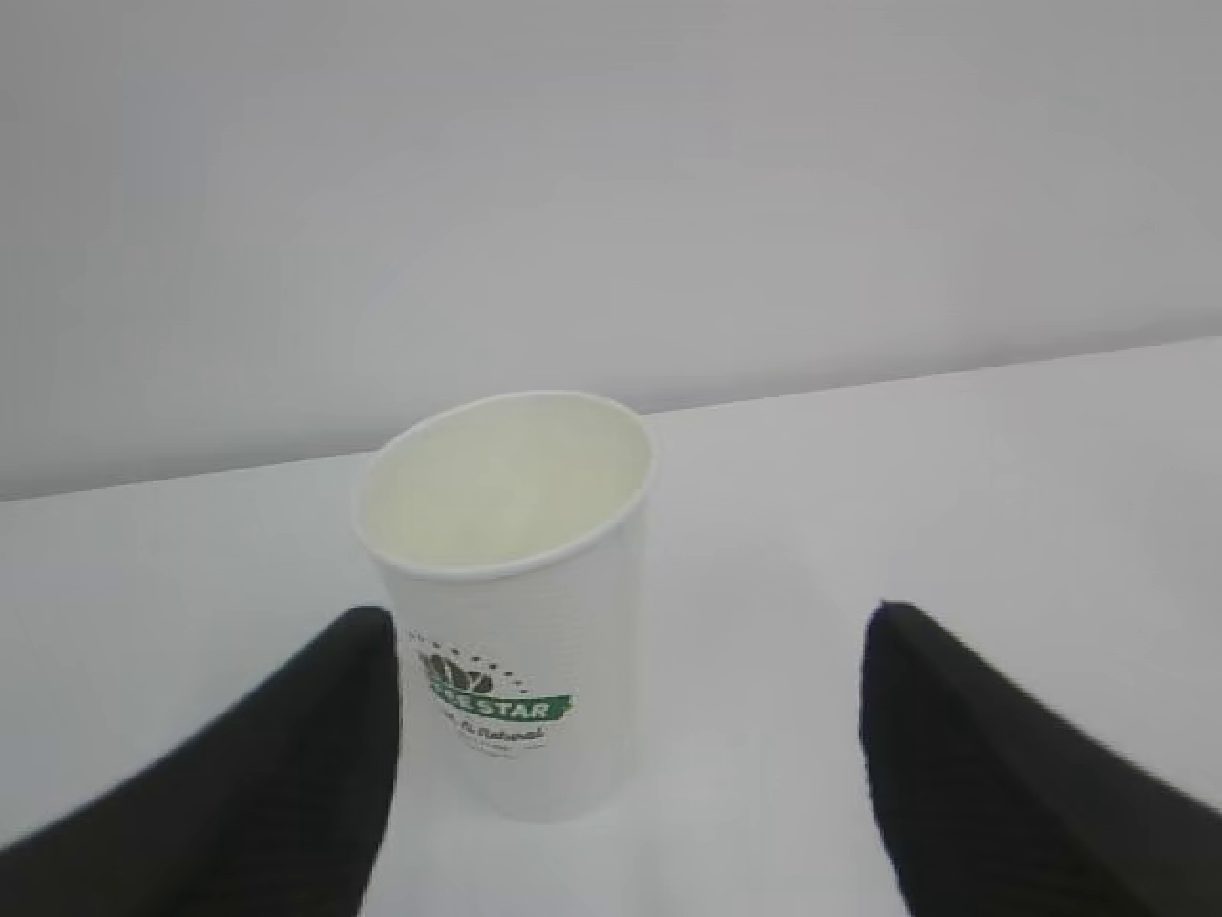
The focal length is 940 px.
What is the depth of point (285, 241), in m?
0.46
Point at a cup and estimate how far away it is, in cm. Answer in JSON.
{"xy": [512, 595], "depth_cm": 23.3}
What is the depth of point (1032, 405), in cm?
47.6
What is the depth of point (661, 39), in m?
0.42
